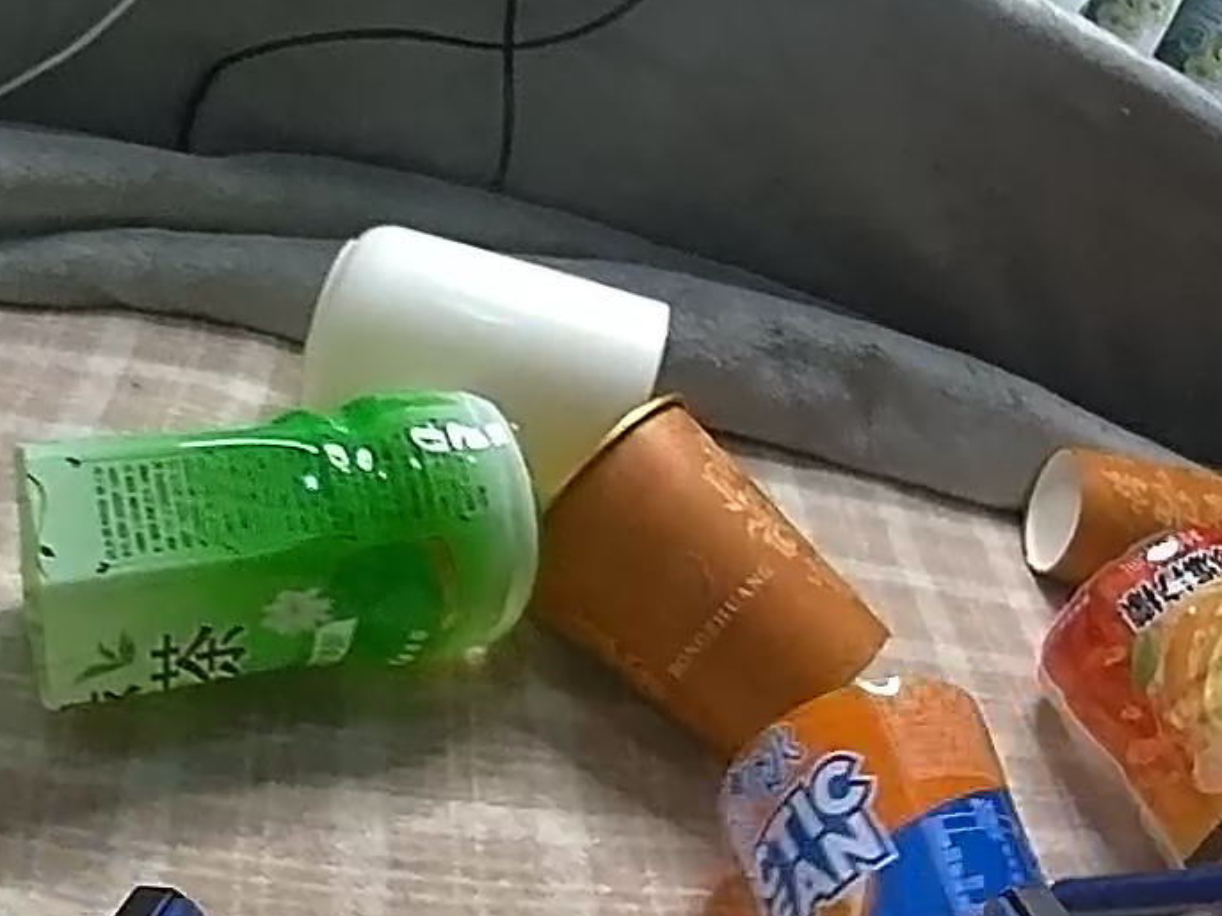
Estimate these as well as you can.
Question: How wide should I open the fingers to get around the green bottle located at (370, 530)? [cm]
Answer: 5.3 cm or so.

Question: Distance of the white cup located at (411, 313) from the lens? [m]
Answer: 0.283 m or so.

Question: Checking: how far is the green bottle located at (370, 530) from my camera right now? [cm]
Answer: Somewhere near 22.7 cm.

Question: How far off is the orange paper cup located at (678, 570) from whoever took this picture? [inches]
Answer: That's 10.1 in.

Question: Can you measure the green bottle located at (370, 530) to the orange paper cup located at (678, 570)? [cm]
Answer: About 7.3 cm.

